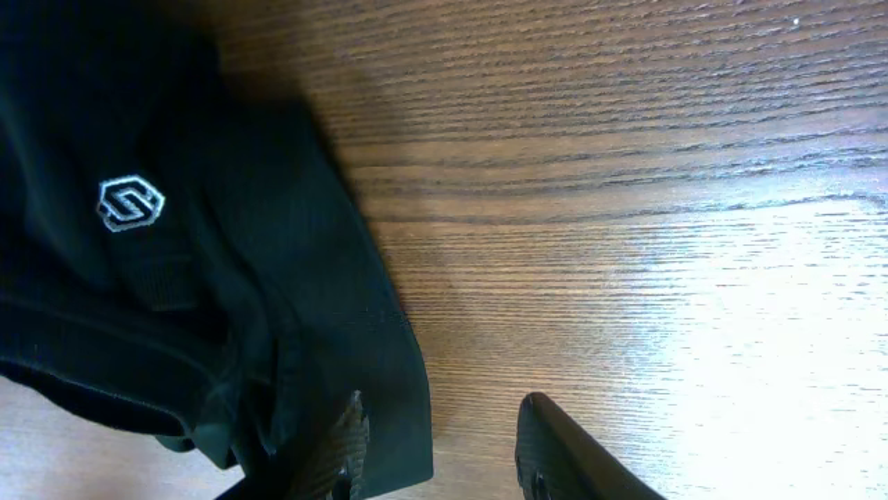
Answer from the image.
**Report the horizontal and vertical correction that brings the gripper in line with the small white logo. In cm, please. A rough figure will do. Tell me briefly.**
9 cm left and 3 cm up should do it.

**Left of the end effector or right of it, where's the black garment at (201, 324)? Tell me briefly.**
My answer: left.

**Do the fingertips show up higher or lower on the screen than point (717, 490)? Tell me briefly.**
The fingertips are higher in the picture.

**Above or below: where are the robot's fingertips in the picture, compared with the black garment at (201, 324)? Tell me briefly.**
The robot's fingertips appear below the black garment at (201, 324) in the picture.

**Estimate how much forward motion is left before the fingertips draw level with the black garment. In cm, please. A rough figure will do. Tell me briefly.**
6 cm.

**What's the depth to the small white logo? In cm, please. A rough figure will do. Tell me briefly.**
It's roughly 13 cm from the lens.

